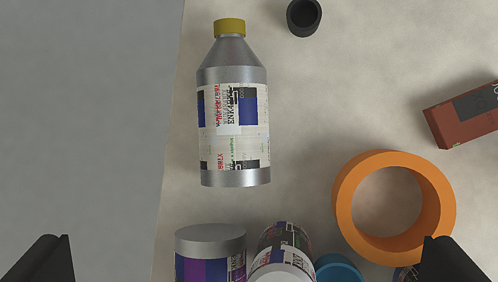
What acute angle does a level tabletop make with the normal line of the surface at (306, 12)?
89°.

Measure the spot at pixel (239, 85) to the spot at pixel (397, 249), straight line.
20 cm.

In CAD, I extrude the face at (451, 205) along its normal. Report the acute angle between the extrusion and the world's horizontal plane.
90°.

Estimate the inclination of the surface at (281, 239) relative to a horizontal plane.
90°.

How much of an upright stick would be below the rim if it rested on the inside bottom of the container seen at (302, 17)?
2 cm.

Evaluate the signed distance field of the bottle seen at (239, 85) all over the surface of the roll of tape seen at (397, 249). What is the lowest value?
6 cm.

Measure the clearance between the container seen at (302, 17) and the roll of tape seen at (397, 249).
13 cm.

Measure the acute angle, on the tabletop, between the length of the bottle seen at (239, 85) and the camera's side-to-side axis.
88°.

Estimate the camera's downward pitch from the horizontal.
83°.

